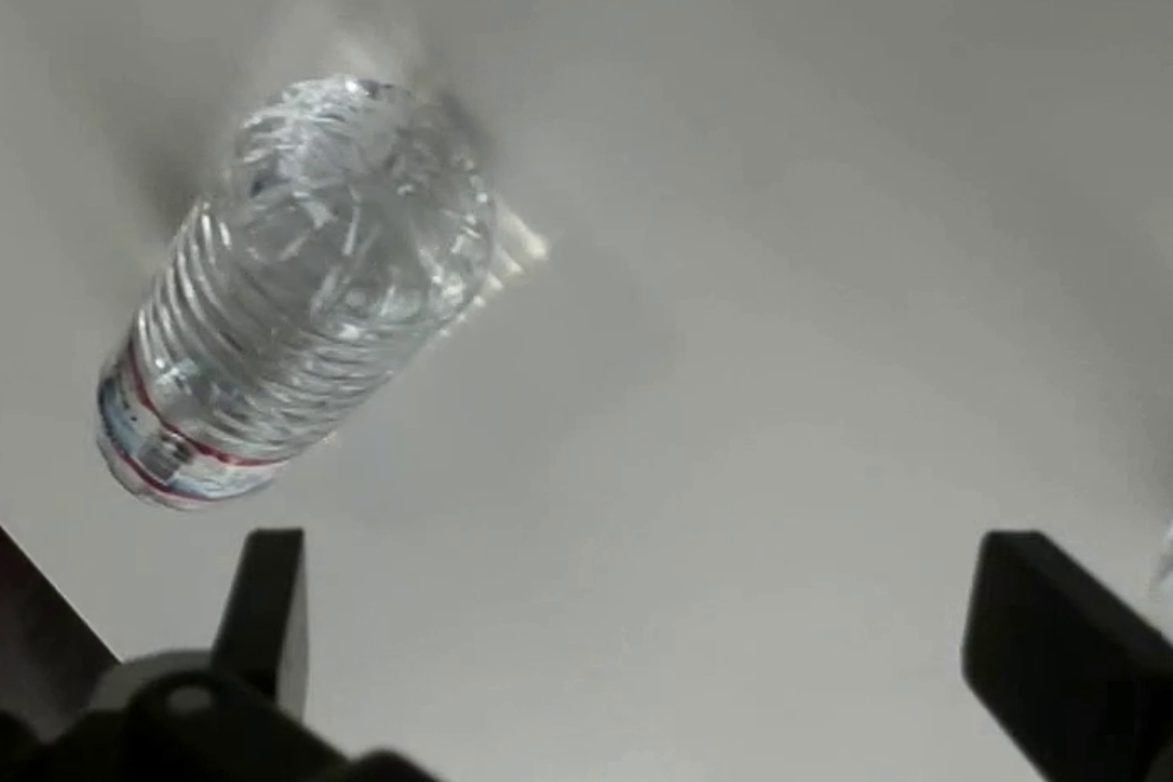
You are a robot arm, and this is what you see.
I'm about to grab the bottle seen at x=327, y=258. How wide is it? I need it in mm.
Close to 65 mm.

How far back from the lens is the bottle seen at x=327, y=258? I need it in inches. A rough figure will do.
11 in from the camera.

